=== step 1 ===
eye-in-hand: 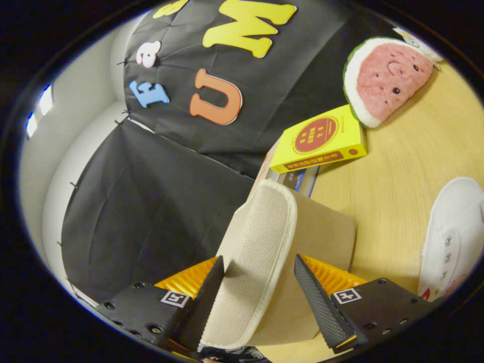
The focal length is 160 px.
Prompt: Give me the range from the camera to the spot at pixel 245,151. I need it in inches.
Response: approximately 37 inches

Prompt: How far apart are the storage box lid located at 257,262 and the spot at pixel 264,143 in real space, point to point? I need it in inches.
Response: approximately 31 inches

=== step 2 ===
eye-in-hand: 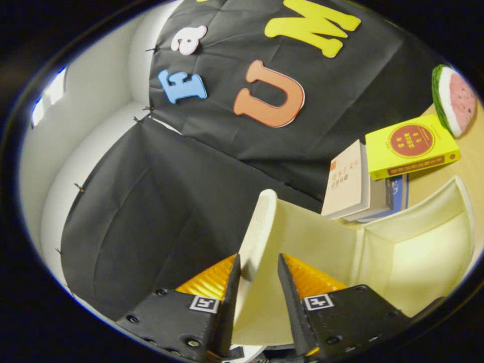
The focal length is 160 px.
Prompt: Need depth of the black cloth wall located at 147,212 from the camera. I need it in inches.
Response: approximately 32 inches

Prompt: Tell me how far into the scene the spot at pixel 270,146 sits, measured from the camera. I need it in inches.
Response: approximately 33 inches

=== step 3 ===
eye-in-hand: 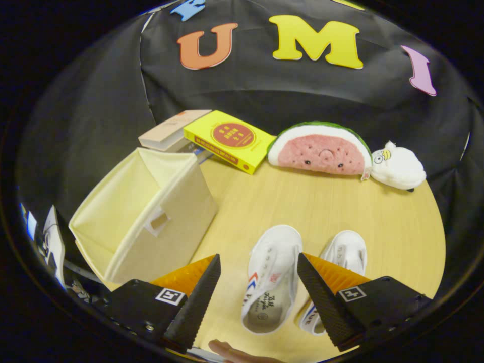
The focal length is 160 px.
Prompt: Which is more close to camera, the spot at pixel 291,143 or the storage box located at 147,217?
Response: the storage box located at 147,217

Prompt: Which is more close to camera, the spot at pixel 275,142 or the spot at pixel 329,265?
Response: the spot at pixel 329,265

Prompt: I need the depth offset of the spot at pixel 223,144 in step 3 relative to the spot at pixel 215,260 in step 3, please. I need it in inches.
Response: approximately 13 inches

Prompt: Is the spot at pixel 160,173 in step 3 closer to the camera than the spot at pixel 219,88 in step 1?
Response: yes

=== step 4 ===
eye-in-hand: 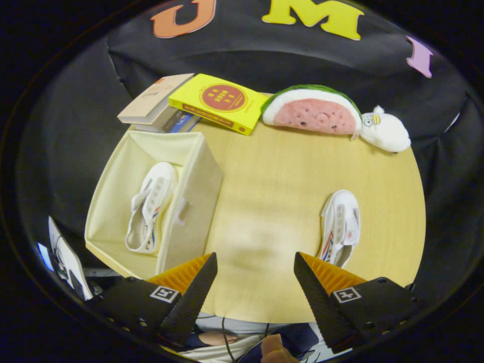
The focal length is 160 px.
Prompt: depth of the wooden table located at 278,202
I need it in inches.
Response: approximately 14 inches

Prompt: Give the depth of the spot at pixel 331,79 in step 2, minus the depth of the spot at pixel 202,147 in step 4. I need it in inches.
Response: 7 inches

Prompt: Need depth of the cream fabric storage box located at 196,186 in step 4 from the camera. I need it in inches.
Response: approximately 10 inches

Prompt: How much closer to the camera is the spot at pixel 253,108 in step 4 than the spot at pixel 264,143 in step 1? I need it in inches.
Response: 16 inches

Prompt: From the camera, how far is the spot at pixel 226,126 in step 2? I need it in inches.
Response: approximately 35 inches

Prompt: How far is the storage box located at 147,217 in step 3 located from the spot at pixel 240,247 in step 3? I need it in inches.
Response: approximately 7 inches

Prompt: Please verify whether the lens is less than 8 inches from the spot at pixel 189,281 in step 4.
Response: yes

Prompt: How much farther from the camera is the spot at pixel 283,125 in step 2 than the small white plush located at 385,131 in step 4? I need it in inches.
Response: 16 inches

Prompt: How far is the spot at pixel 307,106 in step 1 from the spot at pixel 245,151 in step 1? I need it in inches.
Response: approximately 19 inches

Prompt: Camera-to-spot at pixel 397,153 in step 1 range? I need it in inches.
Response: approximately 7 inches

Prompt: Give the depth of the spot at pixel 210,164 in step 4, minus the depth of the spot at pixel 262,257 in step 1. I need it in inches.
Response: 6 inches

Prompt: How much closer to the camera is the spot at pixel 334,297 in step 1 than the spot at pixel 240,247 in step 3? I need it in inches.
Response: 9 inches

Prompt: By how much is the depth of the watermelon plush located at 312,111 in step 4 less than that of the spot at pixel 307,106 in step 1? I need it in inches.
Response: 8 inches

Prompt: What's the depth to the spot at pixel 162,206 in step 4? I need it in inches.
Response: approximately 13 inches

